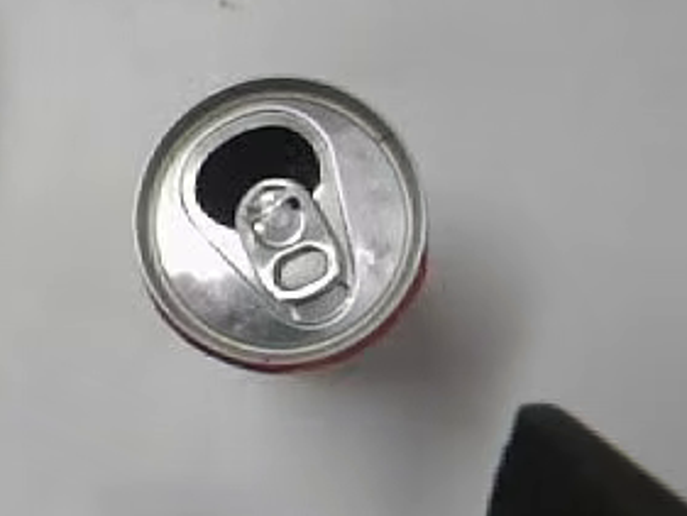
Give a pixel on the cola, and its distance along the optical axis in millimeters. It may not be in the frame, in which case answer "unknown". (x=279, y=223), 212mm
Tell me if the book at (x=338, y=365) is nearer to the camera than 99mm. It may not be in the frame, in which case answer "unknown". unknown
